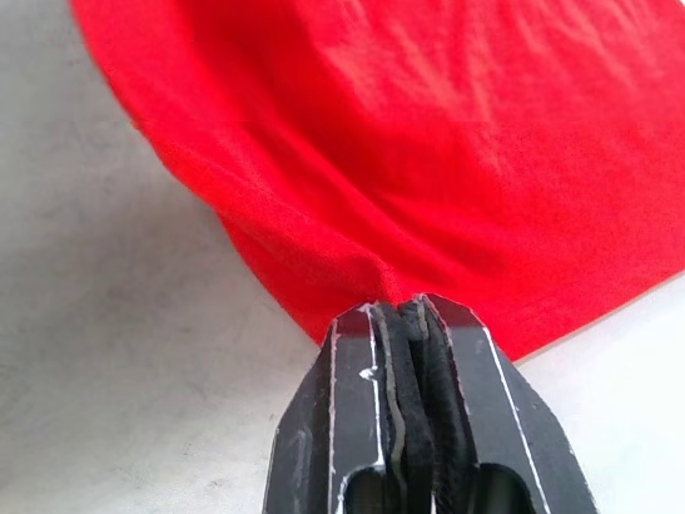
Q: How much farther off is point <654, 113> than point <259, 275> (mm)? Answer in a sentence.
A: That's about 86 mm.
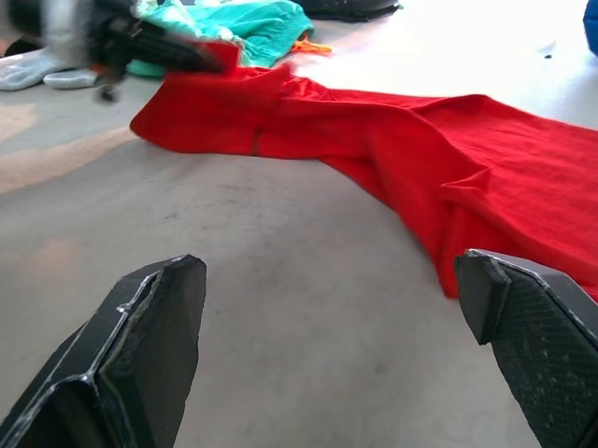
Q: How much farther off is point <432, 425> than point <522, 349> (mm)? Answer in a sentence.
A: That's about 67 mm.
